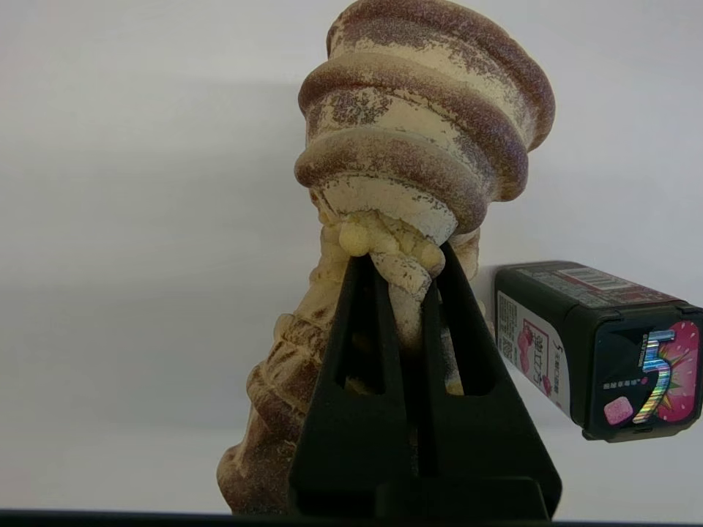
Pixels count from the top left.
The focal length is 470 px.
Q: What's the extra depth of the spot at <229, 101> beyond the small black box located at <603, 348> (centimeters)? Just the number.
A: 6.6
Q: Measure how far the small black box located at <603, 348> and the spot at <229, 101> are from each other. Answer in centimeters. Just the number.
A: 19.1
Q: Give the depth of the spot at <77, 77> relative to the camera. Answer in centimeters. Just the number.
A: 21.5
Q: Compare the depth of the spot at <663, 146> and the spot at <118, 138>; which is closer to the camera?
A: spot at <118, 138>
